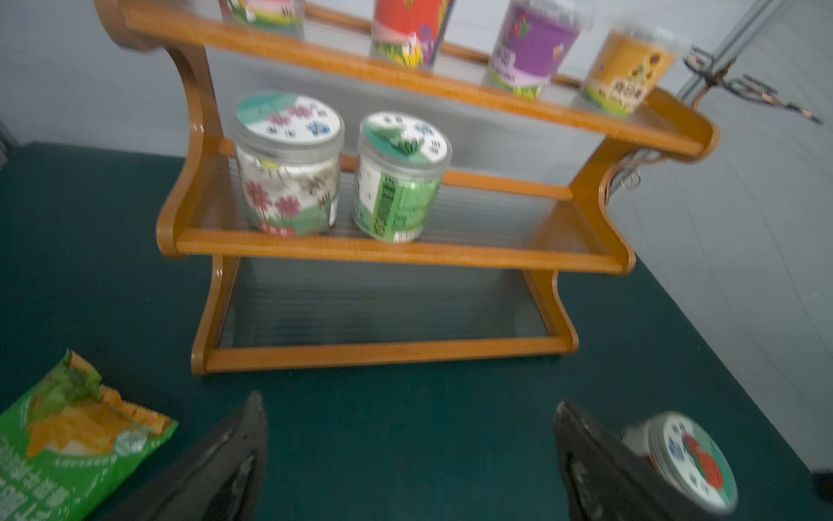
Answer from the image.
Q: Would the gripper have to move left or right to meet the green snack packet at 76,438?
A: Left, I think.
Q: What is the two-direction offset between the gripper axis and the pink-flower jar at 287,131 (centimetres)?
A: Shift 8.9 cm to the left and 6.5 cm up.
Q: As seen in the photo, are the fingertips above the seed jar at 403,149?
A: No.
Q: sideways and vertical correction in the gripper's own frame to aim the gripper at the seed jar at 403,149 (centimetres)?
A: Aligning the claw with the seed jar at 403,149 in gripper coordinates takes 0.6 cm to the left and 5.0 cm up.
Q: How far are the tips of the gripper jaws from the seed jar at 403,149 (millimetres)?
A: I estimate 193 mm.
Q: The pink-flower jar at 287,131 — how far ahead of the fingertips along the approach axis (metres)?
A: Something like 0.162 m.
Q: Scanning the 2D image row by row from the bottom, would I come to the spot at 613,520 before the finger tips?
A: Yes.
